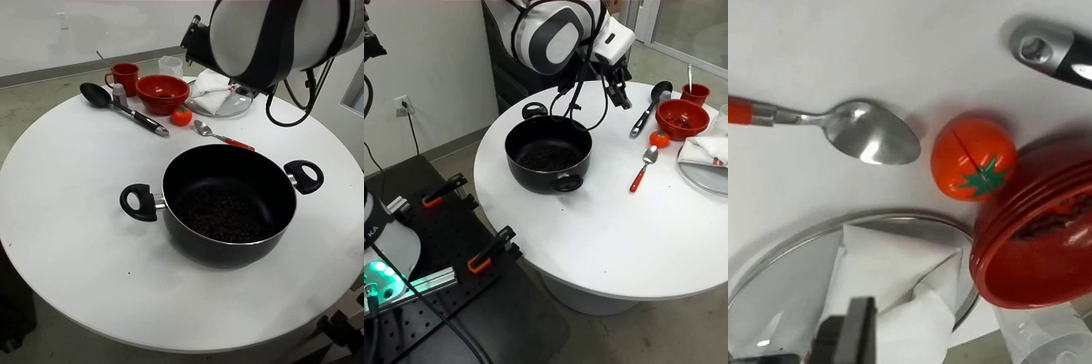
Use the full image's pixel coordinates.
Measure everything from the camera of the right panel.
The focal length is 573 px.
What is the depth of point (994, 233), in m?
0.392
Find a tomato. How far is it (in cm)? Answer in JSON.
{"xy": [972, 162], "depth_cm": 37.0}
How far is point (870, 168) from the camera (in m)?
0.401
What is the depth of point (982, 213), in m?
0.421
